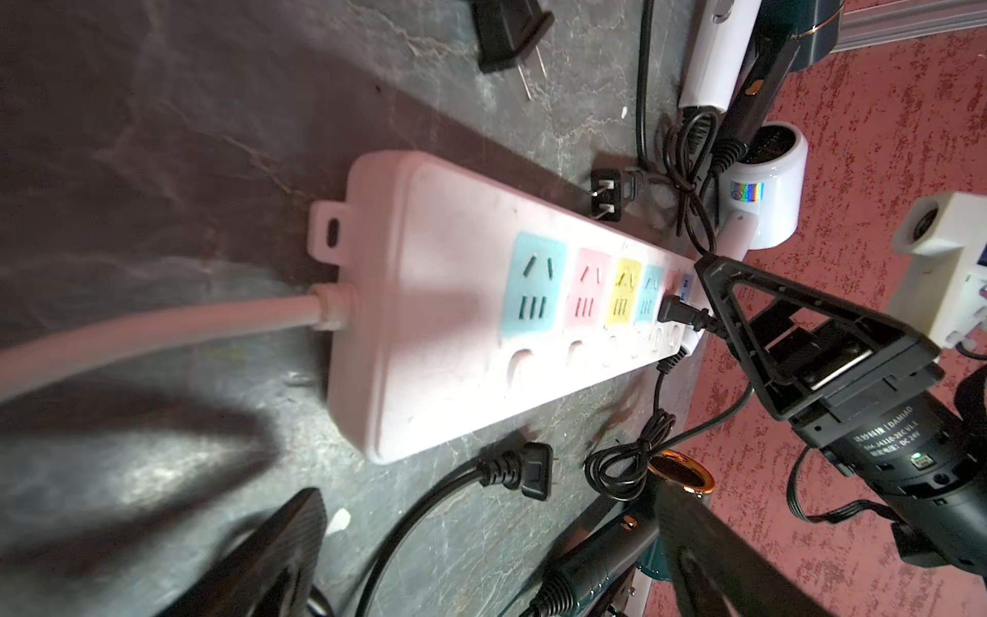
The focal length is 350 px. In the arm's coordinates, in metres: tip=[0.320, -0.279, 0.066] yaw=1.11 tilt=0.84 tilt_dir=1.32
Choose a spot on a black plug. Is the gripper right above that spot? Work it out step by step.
Black plug: pixel (518, 470)
Where the gripper would land: (386, 420)
Gap right in the picture: about 0.066 m
Gap up in the picture: about -0.056 m
Picture right, in the arm's axes = (cos(yaw), sin(yaw)) = (cos(1.11), sin(1.11)) = (0.445, 0.896)
Picture up, in the arm's axes = (-sin(yaw), cos(yaw)) = (-0.896, 0.445)
Move = gap right * picture right + gap up * picture up = 0.066 * (0.445, 0.896) + (-0.056) * (-0.896, 0.445) = (0.080, 0.034) m
Goal = tip + move = (0.320, -0.279) + (0.080, 0.034) = (0.400, -0.245) m
Length of the move = sqrt(0.080^2 + 0.034^2) = 0.087 m
Lined up (within 0.02 m)? 0.087 >= 0.02, so no
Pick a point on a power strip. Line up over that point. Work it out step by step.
Power strip: pixel (512, 296)
Where the gripper would land: (386, 420)
Gap right in the picture: about 0.033 m
Gap up in the picture: about 0.044 m
Picture right, in the arm's axes = (cos(yaw), sin(yaw)) = (cos(1.11), sin(1.11)) = (0.445, 0.896)
Picture up, in the arm's axes = (-sin(yaw), cos(yaw)) = (-0.896, 0.445)
Move = gap right * picture right + gap up * picture up = 0.033 * (0.445, 0.896) + 0.044 * (-0.896, 0.445) = (-0.025, 0.049) m
Goal = tip + move = (0.320, -0.279) + (-0.025, 0.049) = (0.295, -0.230) m
Length of the move = sqrt((-0.025)^2 + 0.049^2) = 0.055 m
Lined up before moving (within 0.02 m)? 0.055 >= 0.02, so no
